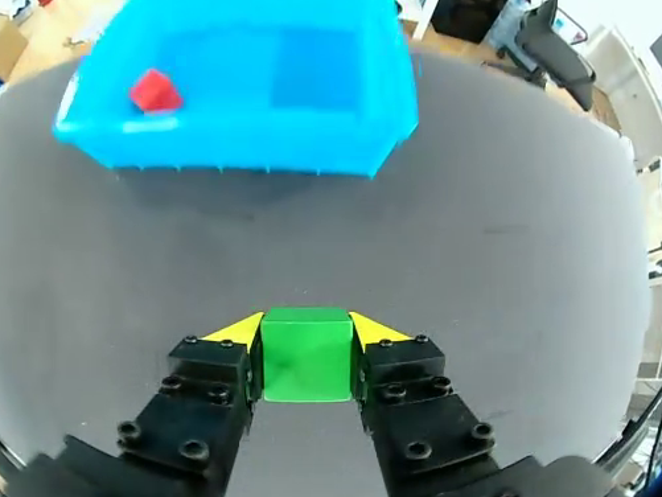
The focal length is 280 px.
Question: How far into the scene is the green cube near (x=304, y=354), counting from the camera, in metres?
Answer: Approximately 0.096 m.

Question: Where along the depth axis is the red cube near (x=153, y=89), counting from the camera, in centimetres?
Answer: I'd estimate 15.0 cm.

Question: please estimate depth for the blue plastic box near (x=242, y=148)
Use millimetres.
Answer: Roughly 145 mm from the viewpoint.

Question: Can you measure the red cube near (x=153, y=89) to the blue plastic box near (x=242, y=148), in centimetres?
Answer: 9.9 cm or so.

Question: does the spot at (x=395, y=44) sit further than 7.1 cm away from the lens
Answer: yep

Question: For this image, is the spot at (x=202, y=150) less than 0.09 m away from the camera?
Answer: nope

